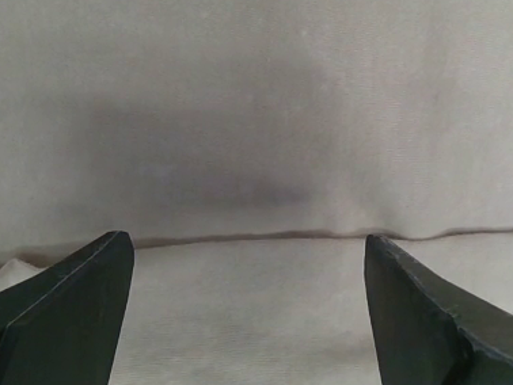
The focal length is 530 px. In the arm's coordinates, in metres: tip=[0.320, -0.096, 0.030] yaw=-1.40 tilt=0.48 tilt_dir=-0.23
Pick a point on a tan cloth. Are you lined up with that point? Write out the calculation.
Tan cloth: pixel (432, 38)
Going straight down, the gripper lands at: (236, 209)
Gap right in the picture ≈ 0.060 m
Gap up in the picture ≈ 0.052 m
Picture right, in the arm's axes = (cos(yaw), sin(yaw)) = (cos(-1.40), sin(-1.40)) = (0.170, -0.985)
Picture up, in the arm's axes = (-sin(yaw), cos(yaw)) = (0.985, 0.170)
Move = gap right × picture right + gap up × picture up = 0.060 × (0.170, -0.985) + 0.052 × (0.985, 0.170) = (0.061, -0.050) m
Target = tip + move = (0.320, -0.096) + (0.061, -0.050) = (0.381, -0.146) m
Length of the move = √(0.061² + (-0.050)²) = 0.079 m
Lined up (within 0.02 m)? 0.079 ≥ 0.02, so no
